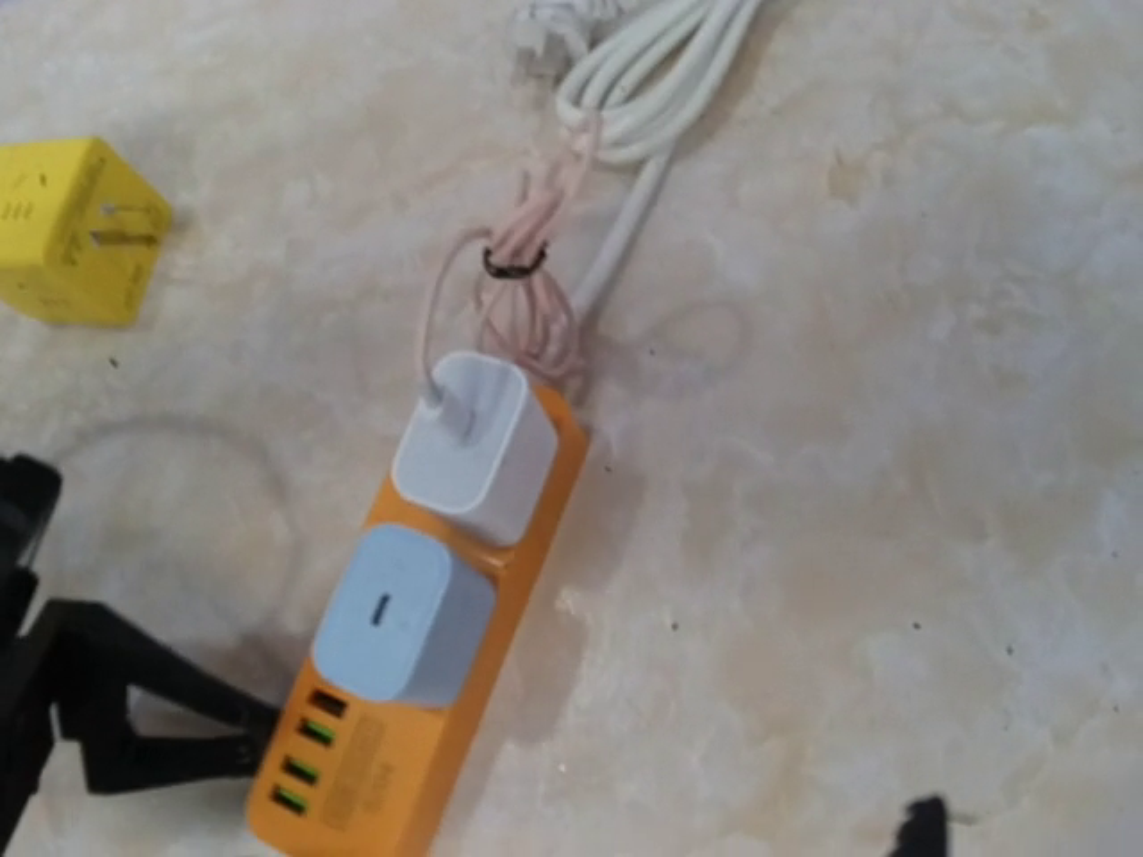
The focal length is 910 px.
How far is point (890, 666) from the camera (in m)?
0.26
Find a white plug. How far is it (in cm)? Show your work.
Pixel: (483, 477)
Endpoints: (448, 519), (517, 366)
Apparent size = √((517 − 448)² + (519 − 366)²) = 168 px
Real size ≈ 4.3 cm
Depth = focal length × real size / apparent size = 910 × 4.3 / 168 = 23.3 cm
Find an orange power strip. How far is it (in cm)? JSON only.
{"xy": [359, 775], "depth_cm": 24.8}
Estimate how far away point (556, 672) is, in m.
0.28
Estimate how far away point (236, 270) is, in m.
0.36
